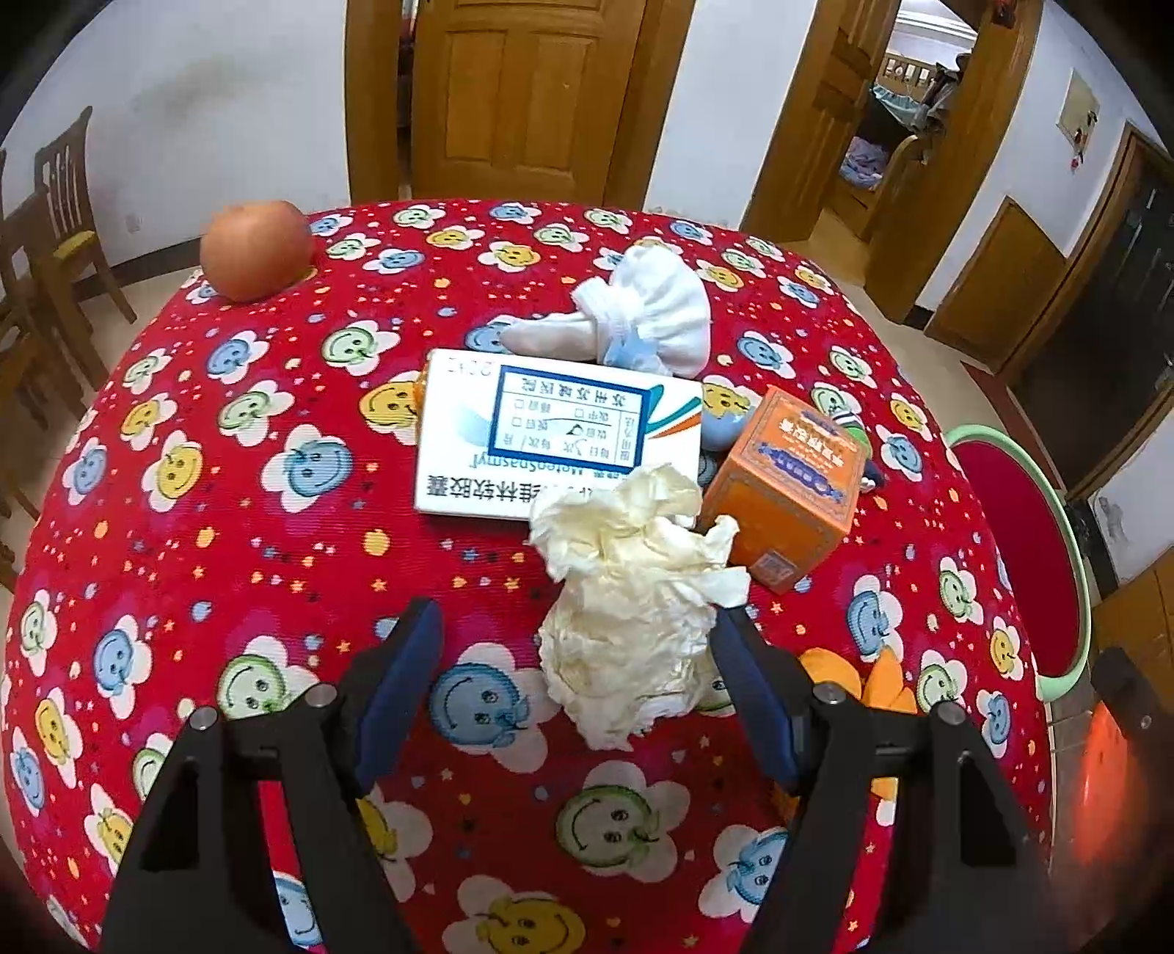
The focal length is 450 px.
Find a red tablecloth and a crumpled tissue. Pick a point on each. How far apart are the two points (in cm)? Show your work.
Red tablecloth: at (221, 529), depth ≈ 12.8 cm
Crumpled tissue: at (635, 595), depth ≈ 10.1 cm
Difference across the image ≈ 14.7 cm
Depth difference = 12.8 - 10.1 = 2.7 cm
Distance = sqrt(difference across the image^2 + depth difference^2) = sqrt(14.7^2 + 2.7^2) = 14.9 cm
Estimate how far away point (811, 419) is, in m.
0.14
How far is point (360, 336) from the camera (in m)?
0.19
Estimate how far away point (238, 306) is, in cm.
20.0
